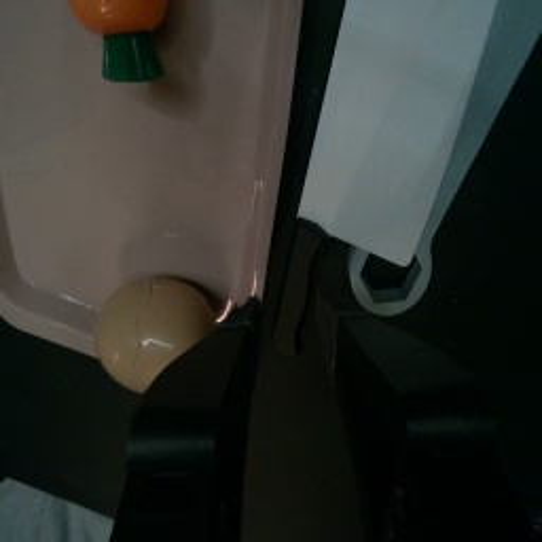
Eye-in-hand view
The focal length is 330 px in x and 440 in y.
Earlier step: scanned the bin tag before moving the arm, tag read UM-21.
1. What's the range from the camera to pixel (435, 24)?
11.8cm
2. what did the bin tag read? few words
UM-21
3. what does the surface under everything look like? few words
dark, nearly black surface
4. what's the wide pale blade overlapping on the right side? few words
a grey tool with a ring end
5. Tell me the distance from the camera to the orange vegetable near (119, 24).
10.4cm
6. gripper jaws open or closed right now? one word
Open
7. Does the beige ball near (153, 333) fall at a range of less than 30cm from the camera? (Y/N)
Y
